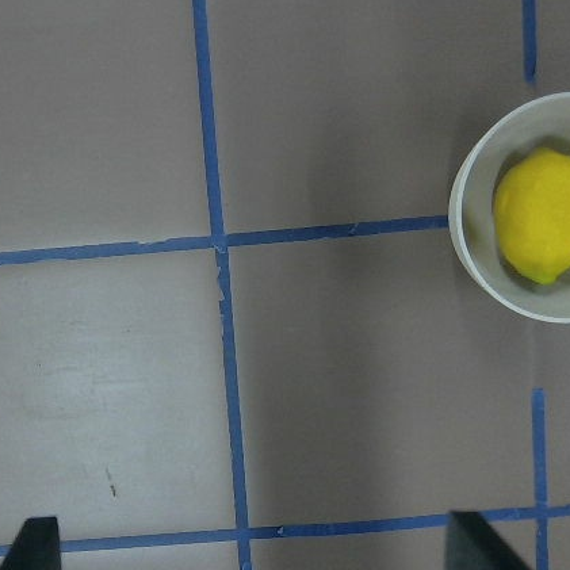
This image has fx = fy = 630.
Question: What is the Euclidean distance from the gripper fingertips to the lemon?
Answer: about 365 millimetres

